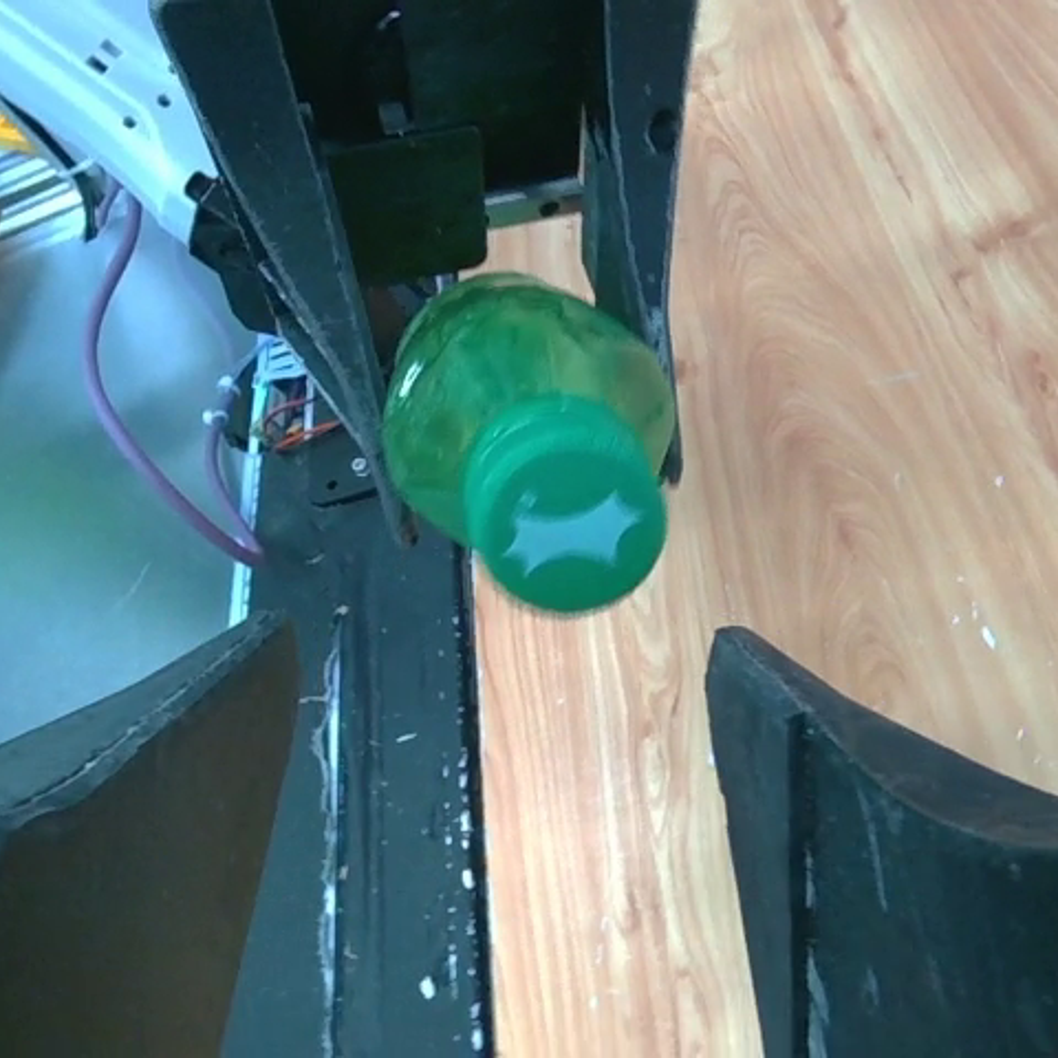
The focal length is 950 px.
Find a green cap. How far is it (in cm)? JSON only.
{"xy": [563, 490], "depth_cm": 13.5}
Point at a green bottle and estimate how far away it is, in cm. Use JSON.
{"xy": [530, 408], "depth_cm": 14.4}
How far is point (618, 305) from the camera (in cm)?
22.7
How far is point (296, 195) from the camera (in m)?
0.19
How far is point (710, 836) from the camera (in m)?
0.36
